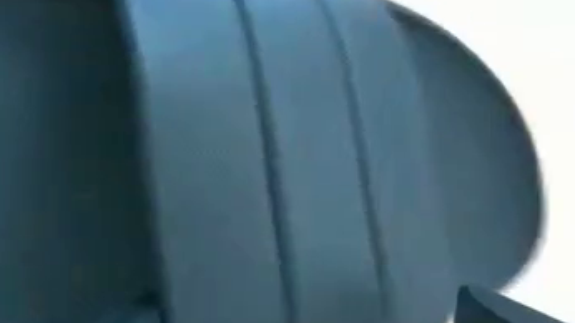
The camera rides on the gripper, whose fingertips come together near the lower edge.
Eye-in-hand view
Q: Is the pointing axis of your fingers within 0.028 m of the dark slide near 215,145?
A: No.
